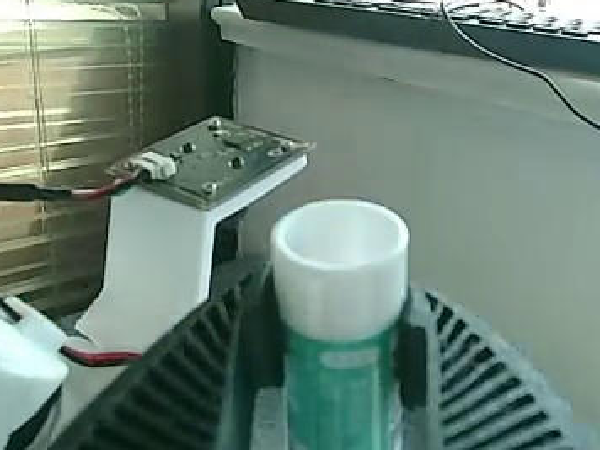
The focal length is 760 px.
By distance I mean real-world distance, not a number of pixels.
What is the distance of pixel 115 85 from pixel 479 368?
2.290 feet

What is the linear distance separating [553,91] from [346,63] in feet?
0.671

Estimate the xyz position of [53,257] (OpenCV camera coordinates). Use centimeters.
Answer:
(-23.6, 2.9, 76.7)

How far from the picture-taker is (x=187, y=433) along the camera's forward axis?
0.094 metres

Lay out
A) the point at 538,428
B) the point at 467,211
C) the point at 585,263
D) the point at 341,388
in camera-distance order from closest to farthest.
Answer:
1. the point at 538,428
2. the point at 341,388
3. the point at 585,263
4. the point at 467,211

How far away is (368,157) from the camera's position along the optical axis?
0.661 meters

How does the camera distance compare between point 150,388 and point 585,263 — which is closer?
point 150,388

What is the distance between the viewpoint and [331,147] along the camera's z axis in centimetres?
69.7

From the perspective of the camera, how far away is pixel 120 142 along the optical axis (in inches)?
30.33

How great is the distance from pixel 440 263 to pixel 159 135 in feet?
1.088

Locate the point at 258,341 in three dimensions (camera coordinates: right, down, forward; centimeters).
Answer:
(-0.6, 1.7, 11.6)

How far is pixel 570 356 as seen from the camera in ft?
1.798

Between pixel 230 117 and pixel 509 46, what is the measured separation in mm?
396

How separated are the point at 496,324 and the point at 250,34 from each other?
1.108ft

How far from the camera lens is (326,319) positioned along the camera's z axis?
4.51 inches

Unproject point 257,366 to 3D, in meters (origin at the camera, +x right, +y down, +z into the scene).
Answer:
(-0.006, 0.020, 0.114)

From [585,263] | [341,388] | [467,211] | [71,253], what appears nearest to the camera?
[341,388]

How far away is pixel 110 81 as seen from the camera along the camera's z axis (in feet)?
2.453

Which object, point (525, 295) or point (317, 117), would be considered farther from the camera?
point (317, 117)

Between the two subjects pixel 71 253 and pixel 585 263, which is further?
pixel 71 253

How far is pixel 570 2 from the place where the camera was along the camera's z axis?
0.951 meters

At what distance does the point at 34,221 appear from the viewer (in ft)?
2.451

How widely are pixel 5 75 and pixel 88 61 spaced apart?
0.073 m
